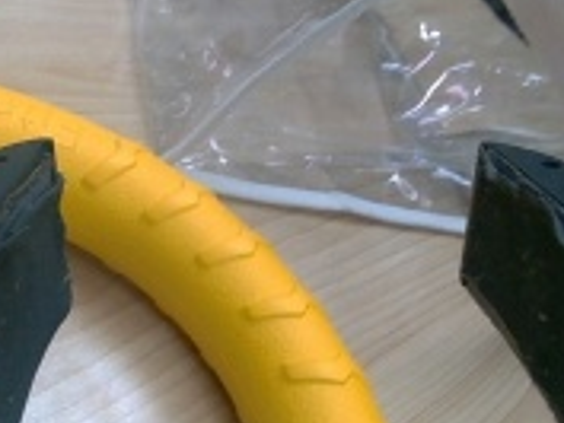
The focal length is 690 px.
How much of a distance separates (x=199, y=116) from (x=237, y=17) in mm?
111

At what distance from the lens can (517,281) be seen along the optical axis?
0.319ft

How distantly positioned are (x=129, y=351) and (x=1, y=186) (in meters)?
0.153

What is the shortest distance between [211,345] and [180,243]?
0.035 m

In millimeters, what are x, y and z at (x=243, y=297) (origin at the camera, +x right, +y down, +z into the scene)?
(-13, 28, 226)

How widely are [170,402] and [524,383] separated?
0.597ft

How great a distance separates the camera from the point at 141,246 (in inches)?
9.09

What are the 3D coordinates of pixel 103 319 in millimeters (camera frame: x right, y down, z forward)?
(-61, 37, 231)

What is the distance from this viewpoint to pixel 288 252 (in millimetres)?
301

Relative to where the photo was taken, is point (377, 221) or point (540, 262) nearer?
point (540, 262)

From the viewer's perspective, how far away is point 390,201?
0.361 m

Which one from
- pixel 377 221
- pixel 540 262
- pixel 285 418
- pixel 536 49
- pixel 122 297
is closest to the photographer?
pixel 540 262

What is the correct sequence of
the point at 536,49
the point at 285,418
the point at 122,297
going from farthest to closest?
the point at 536,49 > the point at 122,297 > the point at 285,418

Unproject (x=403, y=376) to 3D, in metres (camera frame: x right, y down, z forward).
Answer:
(0.049, 0.068, 0.291)

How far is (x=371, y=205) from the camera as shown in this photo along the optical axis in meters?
0.350

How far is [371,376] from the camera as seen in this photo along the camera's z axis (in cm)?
28.1

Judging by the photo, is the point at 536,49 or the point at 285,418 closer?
the point at 285,418

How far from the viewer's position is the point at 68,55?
312mm

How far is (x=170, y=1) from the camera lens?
0.383 metres

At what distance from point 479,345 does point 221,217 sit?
156mm

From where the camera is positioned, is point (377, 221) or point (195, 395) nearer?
point (195, 395)

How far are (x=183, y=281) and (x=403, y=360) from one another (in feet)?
0.373

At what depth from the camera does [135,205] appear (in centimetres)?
23.0
